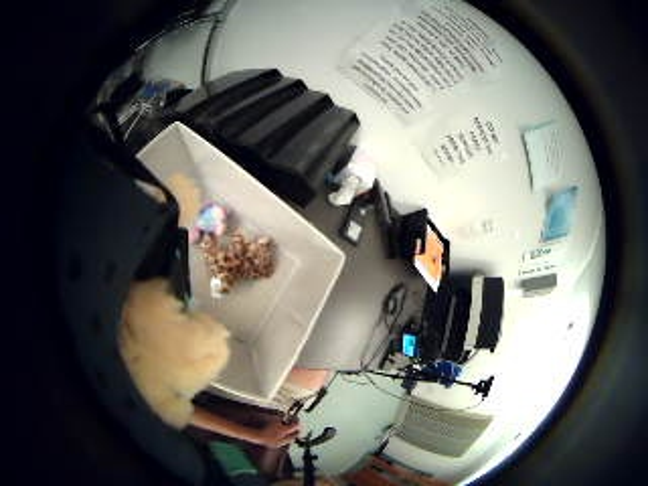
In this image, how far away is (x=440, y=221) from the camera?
25.48 inches

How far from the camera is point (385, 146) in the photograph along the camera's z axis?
459 mm

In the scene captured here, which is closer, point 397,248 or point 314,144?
point 314,144

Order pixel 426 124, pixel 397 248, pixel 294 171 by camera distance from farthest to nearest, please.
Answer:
pixel 397 248 → pixel 426 124 → pixel 294 171

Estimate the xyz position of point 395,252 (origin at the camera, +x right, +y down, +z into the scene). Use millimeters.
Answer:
(275, 73, 596)

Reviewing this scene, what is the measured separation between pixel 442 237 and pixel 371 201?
0.554m

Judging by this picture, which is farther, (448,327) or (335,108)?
(448,327)

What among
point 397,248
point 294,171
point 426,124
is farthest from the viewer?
point 397,248

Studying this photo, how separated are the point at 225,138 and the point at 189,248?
0.869ft

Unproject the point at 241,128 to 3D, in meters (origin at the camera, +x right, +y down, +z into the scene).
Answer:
(-0.186, -0.227, 0.256)

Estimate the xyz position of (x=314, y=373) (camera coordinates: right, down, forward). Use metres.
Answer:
(-0.058, 0.571, 0.481)

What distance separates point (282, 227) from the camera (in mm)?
291

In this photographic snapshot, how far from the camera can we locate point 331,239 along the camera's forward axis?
493 mm

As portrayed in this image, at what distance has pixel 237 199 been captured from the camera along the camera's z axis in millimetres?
282

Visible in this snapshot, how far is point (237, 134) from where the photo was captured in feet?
0.815

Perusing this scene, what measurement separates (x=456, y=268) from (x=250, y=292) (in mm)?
1322

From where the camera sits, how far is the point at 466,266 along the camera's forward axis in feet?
2.797

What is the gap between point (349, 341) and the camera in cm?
45.5

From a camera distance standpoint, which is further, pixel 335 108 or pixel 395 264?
pixel 395 264

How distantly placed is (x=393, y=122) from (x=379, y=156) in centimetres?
14.4

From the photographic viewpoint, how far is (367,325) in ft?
1.660

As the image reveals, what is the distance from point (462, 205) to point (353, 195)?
1.575ft

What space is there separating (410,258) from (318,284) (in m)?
0.489
